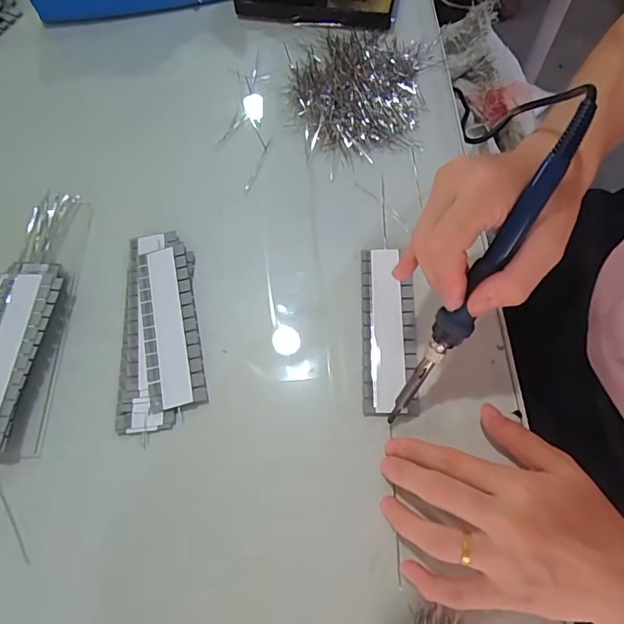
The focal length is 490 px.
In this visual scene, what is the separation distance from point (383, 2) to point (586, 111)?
1.097ft

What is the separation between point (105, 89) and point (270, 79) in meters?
0.165

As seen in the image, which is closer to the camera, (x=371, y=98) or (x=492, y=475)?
(x=492, y=475)

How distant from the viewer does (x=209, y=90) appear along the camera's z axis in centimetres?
46.7

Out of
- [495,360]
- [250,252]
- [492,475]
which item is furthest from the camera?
[250,252]

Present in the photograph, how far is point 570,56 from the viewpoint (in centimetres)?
154.5

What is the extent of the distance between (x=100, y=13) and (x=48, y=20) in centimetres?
5.5

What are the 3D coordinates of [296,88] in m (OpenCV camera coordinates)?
(-0.014, -0.210, 0.443)

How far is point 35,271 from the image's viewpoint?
38.3 cm

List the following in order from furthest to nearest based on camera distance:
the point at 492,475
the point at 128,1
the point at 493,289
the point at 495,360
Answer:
1. the point at 128,1
2. the point at 495,360
3. the point at 492,475
4. the point at 493,289

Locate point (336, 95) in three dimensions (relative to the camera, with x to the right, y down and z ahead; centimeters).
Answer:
(2.2, -19.7, 42.9)

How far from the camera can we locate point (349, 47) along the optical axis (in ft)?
1.521

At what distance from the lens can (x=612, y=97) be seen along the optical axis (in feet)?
1.153

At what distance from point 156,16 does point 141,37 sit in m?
0.029

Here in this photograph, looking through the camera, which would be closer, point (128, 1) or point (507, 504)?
point (507, 504)

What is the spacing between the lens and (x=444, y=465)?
30.0 centimetres

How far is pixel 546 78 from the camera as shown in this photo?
160.7 cm

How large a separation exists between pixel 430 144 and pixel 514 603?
1.115 ft

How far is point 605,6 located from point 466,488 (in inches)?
70.94

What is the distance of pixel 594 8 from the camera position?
4.778 feet

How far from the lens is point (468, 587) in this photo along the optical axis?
276 mm

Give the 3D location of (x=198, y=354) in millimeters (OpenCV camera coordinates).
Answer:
(-83, 30, 363)
